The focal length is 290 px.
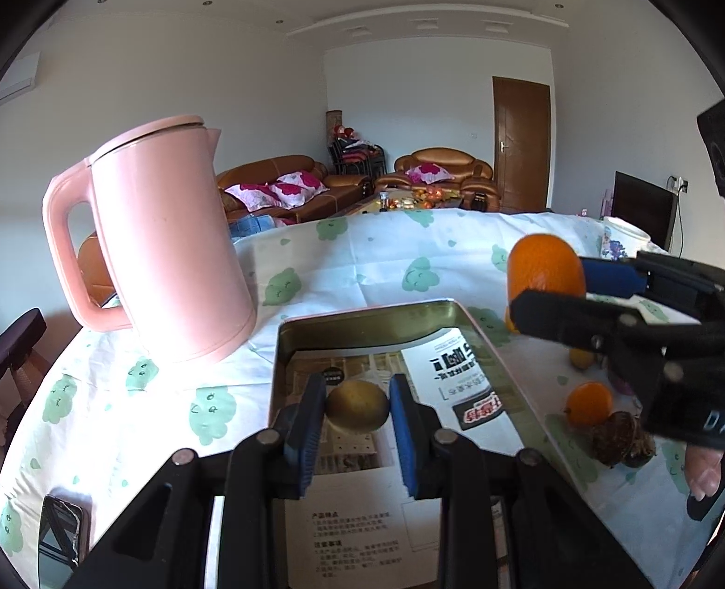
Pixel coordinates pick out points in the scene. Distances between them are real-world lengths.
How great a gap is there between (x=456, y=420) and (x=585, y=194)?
3.608m

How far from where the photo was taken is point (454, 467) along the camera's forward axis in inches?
2.43

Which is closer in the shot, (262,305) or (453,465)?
(453,465)

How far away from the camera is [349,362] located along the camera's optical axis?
0.234 m

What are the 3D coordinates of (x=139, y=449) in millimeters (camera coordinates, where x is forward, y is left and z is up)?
(150, 181, -122)

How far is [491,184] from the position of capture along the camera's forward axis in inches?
121.21

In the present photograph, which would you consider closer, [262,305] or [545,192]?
[262,305]

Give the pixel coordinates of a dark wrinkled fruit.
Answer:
(621,440)

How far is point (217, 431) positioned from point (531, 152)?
180.90 inches

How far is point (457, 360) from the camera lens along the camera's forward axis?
0.726 feet

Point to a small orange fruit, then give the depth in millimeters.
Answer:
(589,405), 143 millimeters

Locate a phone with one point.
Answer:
(63,532)

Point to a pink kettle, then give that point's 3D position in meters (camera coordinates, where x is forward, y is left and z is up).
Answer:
(170, 258), at (0.197, 0.159, 0.032)

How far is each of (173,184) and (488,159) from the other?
4.351 meters

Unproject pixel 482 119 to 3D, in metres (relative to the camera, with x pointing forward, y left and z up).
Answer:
(3.282, -1.725, 2.558)

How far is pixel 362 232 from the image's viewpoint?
390 millimetres

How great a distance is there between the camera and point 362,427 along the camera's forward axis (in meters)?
0.106

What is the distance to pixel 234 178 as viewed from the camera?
238.4cm

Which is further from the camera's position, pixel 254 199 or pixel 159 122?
pixel 254 199

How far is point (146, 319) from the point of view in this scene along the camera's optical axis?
0.677ft

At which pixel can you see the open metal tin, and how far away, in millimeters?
(365, 316), 230 millimeters

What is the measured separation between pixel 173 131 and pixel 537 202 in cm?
460.5

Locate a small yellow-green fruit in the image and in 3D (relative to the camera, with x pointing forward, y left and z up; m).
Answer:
[358, 406], at (0.106, 0.001, -0.044)
